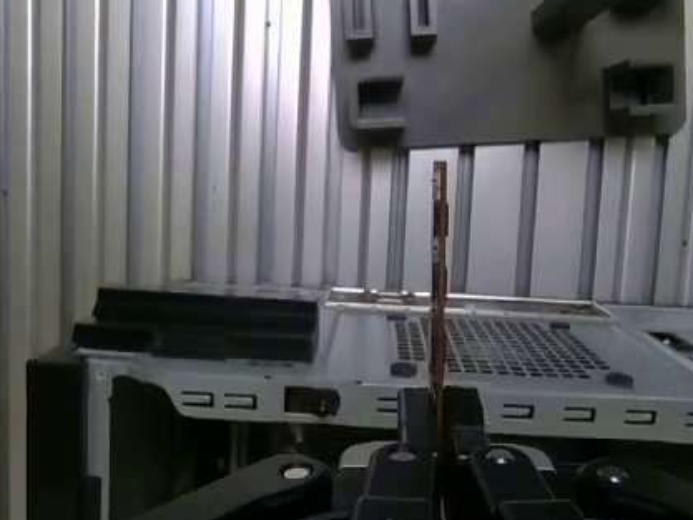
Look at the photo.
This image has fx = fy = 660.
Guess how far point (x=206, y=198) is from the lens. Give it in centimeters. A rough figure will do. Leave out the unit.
39
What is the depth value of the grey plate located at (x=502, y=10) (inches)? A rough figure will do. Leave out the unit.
14
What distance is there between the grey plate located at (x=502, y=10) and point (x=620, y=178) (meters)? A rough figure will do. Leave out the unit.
0.12
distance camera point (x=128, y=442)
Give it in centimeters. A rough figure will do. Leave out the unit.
27
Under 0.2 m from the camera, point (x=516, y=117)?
No
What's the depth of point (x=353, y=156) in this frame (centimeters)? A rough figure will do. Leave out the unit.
39
